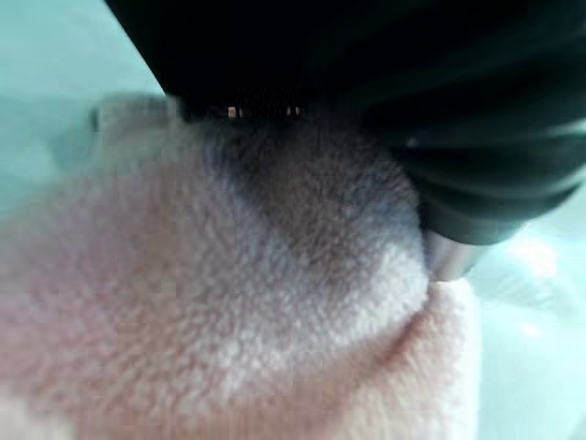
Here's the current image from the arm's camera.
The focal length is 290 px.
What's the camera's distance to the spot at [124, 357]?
8.0 centimetres.
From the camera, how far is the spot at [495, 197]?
7.3 centimetres.
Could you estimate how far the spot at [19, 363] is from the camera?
7.1 centimetres.
